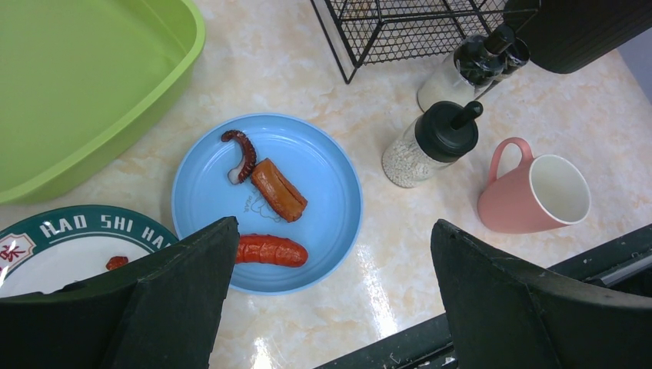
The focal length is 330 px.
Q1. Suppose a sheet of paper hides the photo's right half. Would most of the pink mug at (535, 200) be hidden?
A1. yes

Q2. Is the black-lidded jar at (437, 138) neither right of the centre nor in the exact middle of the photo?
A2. no

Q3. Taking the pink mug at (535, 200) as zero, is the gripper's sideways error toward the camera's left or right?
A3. left

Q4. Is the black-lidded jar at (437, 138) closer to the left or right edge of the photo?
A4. right

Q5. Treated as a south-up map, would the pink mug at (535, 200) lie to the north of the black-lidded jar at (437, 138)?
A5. yes

